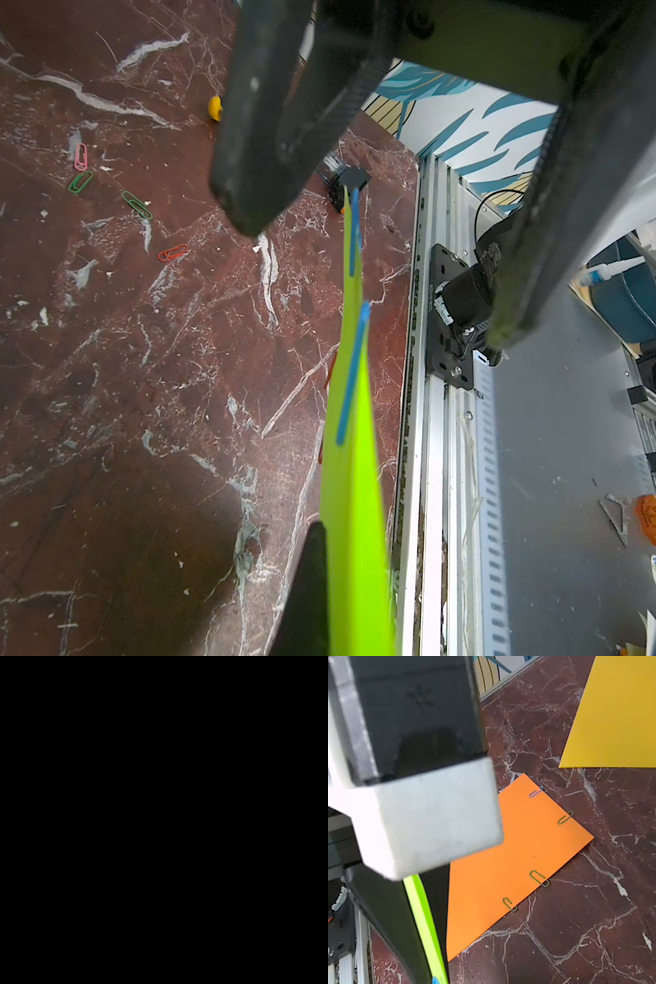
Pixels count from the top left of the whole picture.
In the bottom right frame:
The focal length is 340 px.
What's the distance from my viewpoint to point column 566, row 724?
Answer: 50.8 centimetres.
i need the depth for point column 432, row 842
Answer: 7.4 centimetres.
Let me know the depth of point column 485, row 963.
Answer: 36.1 centimetres.
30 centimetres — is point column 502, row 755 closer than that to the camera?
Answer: Nope.
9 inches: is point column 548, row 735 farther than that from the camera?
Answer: Yep.
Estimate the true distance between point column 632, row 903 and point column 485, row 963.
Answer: 16.1 centimetres.
